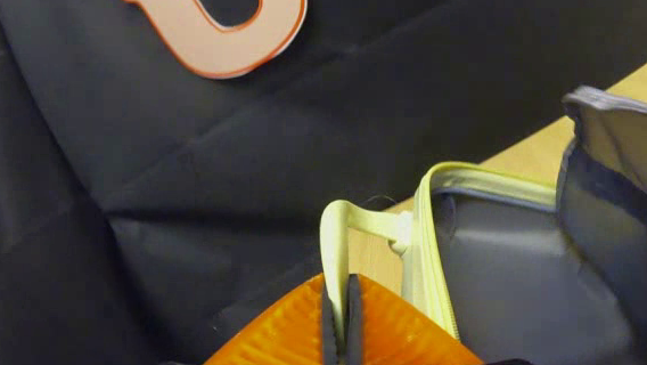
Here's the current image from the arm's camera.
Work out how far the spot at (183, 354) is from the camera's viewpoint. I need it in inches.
Somewhere near 25.6 inches.
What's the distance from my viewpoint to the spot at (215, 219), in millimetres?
The camera is 714 millimetres from the spot at (215, 219).
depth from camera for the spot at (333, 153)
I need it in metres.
About 0.658 metres from the camera.
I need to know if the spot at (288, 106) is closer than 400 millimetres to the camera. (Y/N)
N
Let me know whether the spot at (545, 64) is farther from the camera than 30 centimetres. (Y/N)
Y
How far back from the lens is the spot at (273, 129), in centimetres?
63.7 centimetres from the camera.
